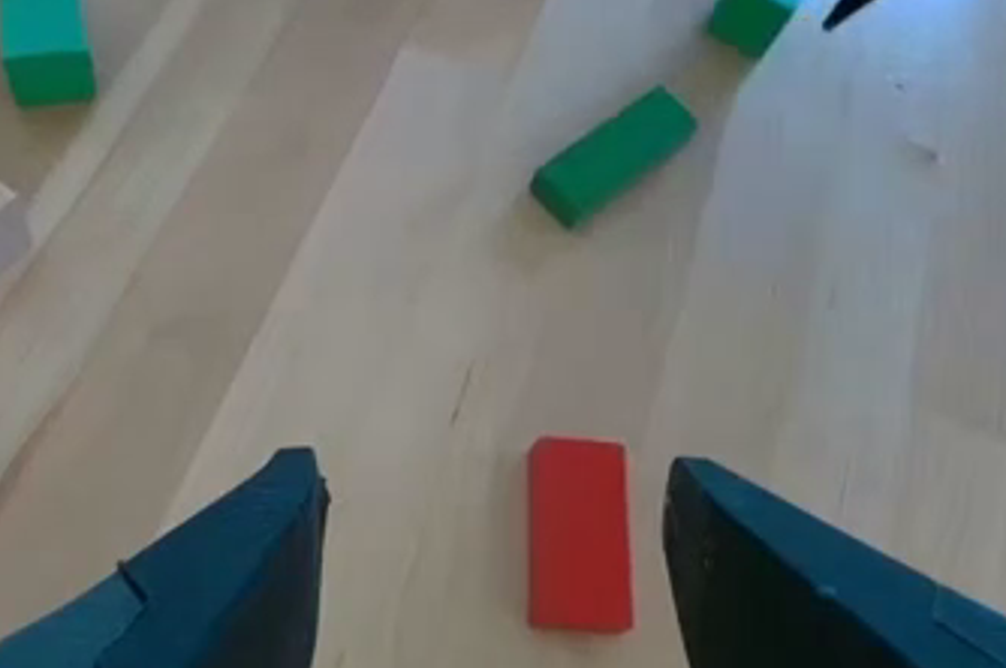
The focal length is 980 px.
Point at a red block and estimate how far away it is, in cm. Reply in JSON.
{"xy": [576, 470], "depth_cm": 32.9}
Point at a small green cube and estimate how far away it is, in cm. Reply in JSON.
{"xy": [757, 4], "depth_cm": 42.5}
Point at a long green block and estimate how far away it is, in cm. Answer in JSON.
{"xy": [646, 136], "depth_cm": 39.7}
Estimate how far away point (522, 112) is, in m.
0.408
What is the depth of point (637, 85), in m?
0.426
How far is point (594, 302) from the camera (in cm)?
37.2
